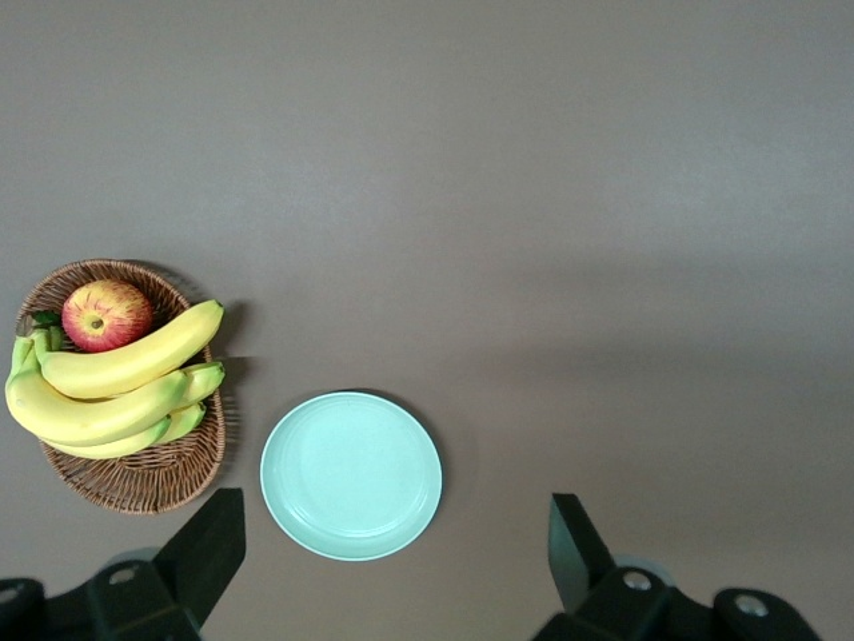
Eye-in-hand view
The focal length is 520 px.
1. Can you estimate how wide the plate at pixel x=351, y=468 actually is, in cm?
About 19.9 cm.
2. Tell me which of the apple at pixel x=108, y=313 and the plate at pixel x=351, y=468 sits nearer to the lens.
The apple.
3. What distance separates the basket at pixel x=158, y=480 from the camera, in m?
About 0.579 m.
